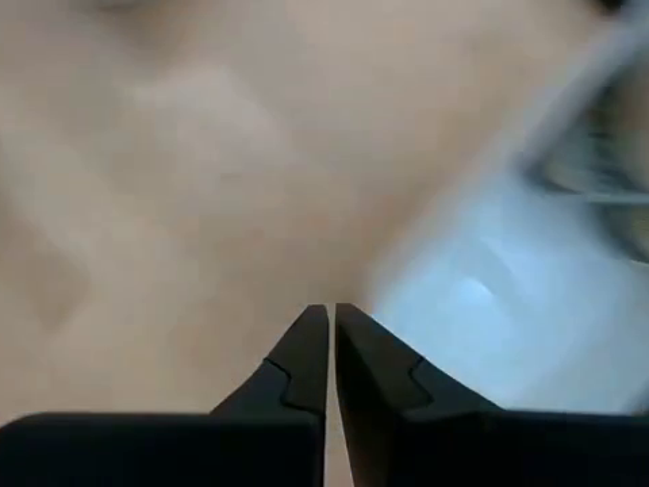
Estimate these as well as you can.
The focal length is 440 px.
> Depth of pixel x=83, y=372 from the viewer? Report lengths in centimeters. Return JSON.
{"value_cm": 25.9}
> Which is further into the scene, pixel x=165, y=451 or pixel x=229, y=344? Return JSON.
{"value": "pixel x=229, y=344"}
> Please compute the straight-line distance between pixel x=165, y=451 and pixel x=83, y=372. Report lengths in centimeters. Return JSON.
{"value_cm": 27.1}
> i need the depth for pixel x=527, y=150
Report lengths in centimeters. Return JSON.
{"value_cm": 24.8}
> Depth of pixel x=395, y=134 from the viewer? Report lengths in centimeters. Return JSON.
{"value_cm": 24.6}
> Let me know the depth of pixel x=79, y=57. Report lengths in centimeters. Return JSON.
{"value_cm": 23.1}
